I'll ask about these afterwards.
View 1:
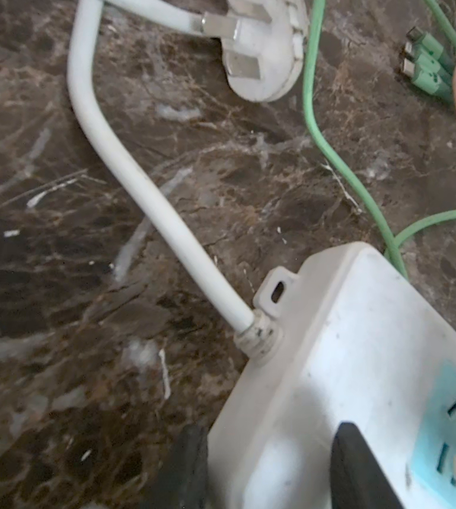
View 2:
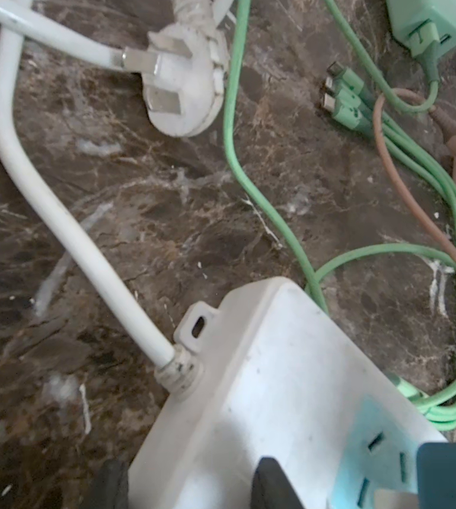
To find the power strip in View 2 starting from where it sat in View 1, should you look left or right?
left

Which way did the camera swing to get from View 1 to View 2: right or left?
right

